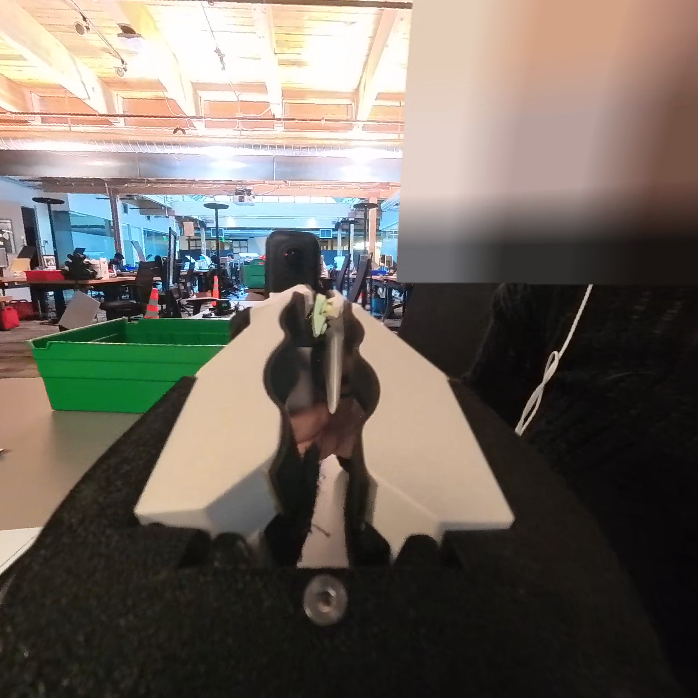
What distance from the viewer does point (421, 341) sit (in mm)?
1257

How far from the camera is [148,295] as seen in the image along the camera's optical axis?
4.27m

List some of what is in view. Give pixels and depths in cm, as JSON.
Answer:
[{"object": "black sweater", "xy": [644, 427], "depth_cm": 20.1}, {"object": "green bin", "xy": [129, 360], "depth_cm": 46.1}]

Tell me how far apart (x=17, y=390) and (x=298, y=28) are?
4720mm

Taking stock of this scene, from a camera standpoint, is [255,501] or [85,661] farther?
[255,501]

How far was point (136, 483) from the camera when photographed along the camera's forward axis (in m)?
0.07

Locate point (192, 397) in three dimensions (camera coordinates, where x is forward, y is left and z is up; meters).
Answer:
(0.086, 0.038, -0.011)

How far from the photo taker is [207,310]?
3.37 metres

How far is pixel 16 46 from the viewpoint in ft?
11.02

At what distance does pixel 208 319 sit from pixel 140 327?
13.2cm

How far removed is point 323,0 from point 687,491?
3.82 metres

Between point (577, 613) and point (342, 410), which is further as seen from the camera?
point (342, 410)

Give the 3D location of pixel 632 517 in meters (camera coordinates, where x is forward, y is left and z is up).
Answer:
(0.195, -0.137, -0.082)

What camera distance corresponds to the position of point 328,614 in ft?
0.17

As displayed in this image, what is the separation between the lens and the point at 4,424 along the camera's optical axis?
1.436ft

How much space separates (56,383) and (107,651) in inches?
22.35

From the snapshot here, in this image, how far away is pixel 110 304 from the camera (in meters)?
4.15
